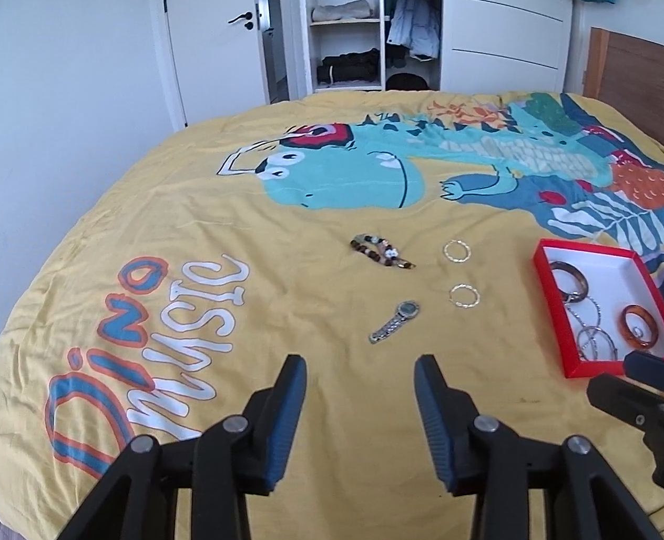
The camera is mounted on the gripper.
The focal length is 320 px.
Q1. Pixel x=398, y=438 and pixel x=435, y=227: how much farther off is the second one?
A1. 22.6 cm

Q2. So which is further, pixel x=520, y=163 or pixel x=161, y=45?
A2. pixel x=161, y=45

Q3. Range to pixel x=343, y=315?
A3. 38.3 cm

Q4. what depth is pixel x=160, y=278 at
A4. 45.2 cm

